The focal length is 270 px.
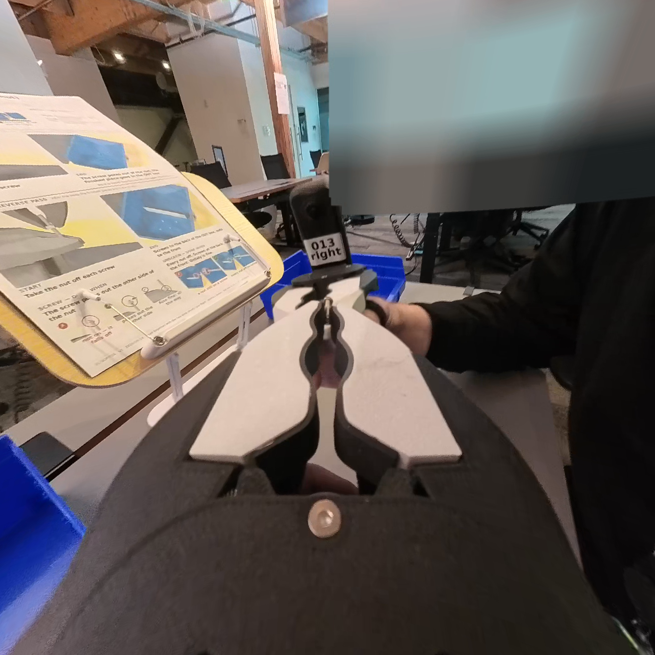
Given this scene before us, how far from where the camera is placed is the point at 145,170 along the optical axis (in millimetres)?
410

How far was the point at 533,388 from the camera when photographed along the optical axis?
1.366 ft

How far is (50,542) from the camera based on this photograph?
0.301m

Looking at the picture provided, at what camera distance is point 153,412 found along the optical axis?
0.441 metres

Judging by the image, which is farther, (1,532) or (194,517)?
(1,532)

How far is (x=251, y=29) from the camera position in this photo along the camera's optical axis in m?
4.870

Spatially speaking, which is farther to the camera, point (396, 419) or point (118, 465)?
point (118, 465)

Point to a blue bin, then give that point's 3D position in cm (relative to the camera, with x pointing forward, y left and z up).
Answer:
(28,531), at (31.2, 33.9, -23.2)

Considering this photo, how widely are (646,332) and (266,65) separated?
500.4 cm

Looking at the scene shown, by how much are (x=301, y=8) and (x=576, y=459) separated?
17.453 feet

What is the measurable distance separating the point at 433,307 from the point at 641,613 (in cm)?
30.7

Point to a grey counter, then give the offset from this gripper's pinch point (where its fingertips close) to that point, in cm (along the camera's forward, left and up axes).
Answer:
(496,407), offset (25.2, -24.3, -12.6)

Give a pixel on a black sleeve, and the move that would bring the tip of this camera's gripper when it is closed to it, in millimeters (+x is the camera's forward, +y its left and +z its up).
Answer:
[496,329], offset (245, -238, -13)

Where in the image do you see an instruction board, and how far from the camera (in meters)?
(106,248), 0.323 meters

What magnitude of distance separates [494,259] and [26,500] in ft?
8.960

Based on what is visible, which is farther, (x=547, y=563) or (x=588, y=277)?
(x=588, y=277)

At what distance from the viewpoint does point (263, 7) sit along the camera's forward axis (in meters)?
3.332

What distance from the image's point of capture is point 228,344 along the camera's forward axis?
590 mm

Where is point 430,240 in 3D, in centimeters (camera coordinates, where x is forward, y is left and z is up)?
(176.3, -65.8, 55.9)

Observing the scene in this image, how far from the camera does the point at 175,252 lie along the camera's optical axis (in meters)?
0.372

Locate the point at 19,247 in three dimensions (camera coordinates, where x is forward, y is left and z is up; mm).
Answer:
(274, 307, 80)
